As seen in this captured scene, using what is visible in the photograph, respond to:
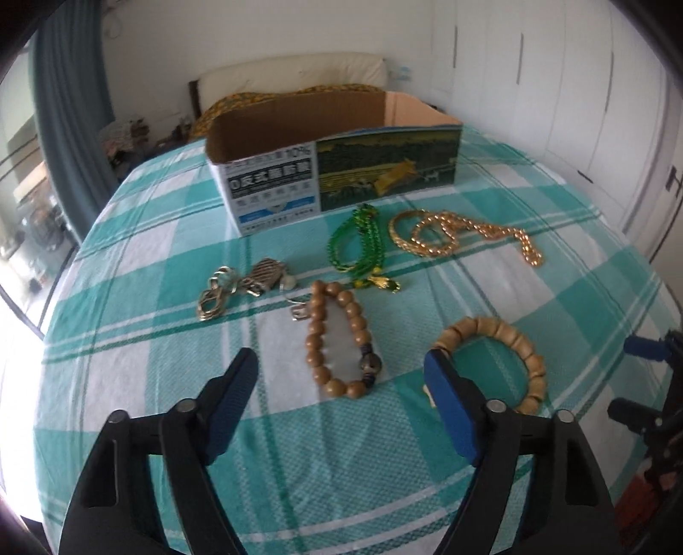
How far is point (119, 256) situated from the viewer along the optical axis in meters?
0.243

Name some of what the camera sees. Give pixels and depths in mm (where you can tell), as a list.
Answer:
- round-bead wooden bracelet (342, 337)
- green bead necklace (363, 247)
- open cardboard box (333, 170): 235 mm
- barrel-bead wooden bracelet (495, 363)
- checked bedspread (128, 384): 142 mm

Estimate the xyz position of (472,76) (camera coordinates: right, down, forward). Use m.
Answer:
(1.226, -1.890, 1.626)

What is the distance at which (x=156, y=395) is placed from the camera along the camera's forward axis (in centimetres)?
14.0

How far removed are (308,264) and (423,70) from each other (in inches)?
120.33

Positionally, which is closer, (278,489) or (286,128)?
(278,489)

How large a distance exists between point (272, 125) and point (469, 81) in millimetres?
2499

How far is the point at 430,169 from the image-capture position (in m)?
0.277

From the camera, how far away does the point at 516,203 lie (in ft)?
0.942

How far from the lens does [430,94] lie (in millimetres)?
2264

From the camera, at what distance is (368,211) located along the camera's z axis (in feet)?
0.794

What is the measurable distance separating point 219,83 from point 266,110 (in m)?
2.010

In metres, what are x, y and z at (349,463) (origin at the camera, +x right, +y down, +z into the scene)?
(0.006, 0.097, 0.118)

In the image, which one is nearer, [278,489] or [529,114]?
[278,489]

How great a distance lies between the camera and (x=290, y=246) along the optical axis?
236mm

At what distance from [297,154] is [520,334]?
8.94 inches

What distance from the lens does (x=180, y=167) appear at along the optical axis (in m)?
0.416

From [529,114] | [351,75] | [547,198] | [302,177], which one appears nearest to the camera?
[302,177]
